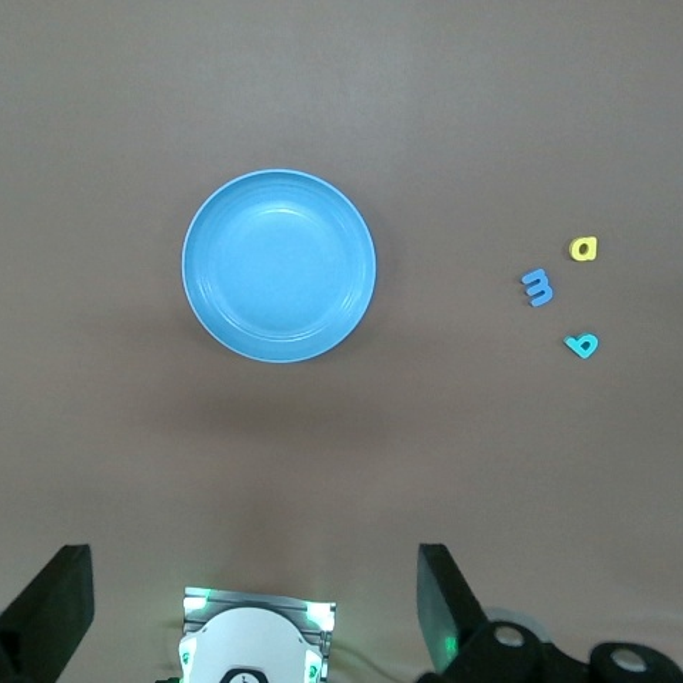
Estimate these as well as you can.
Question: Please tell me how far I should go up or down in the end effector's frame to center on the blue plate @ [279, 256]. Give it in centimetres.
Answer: 12.1 cm up

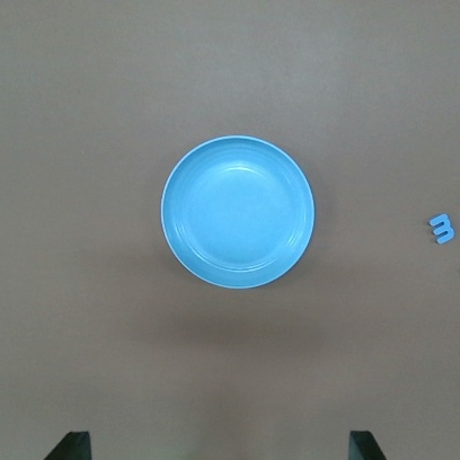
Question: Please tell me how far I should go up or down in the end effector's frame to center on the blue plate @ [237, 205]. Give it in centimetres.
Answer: 11.8 cm up

